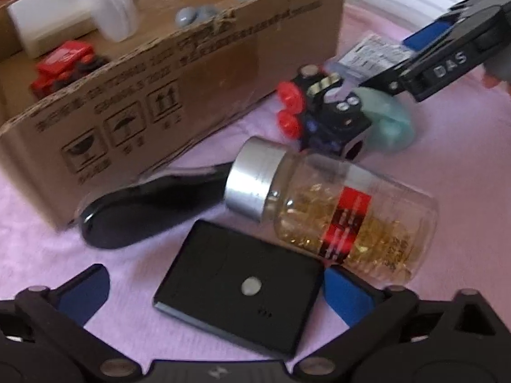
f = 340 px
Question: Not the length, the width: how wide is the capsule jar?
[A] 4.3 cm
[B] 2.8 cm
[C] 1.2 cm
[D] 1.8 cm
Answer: [A] 4.3 cm

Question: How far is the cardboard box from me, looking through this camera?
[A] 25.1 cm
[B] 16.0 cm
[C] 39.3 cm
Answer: [B] 16.0 cm

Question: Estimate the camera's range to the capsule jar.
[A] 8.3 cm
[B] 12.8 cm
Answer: [B] 12.8 cm

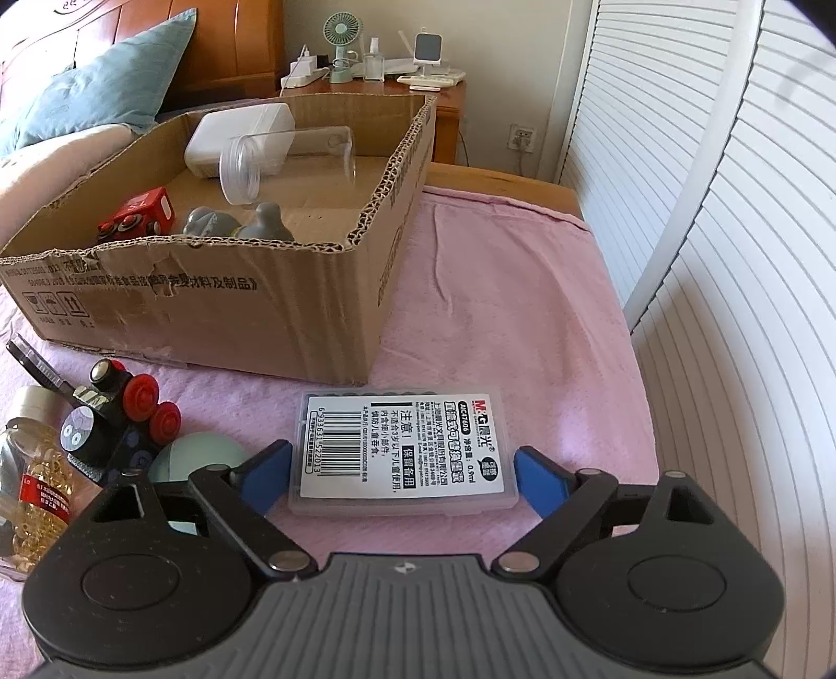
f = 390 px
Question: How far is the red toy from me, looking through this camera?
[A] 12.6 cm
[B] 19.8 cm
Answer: [B] 19.8 cm

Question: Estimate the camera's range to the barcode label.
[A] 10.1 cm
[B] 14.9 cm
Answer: [B] 14.9 cm

